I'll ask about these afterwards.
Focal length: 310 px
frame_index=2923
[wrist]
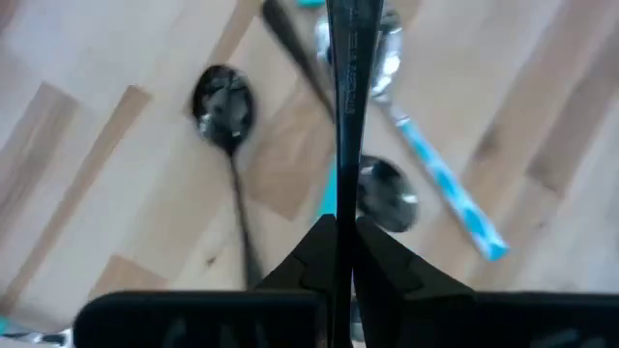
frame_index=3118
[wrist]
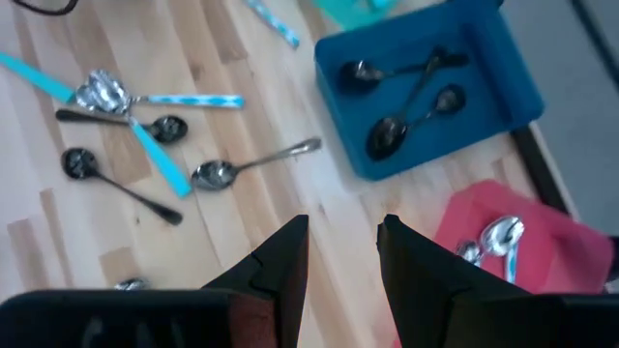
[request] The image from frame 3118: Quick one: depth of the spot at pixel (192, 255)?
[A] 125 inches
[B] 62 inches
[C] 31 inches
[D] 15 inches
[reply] D
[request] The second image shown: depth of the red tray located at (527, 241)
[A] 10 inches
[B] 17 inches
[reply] B
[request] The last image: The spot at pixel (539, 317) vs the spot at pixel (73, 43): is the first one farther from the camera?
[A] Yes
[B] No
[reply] B
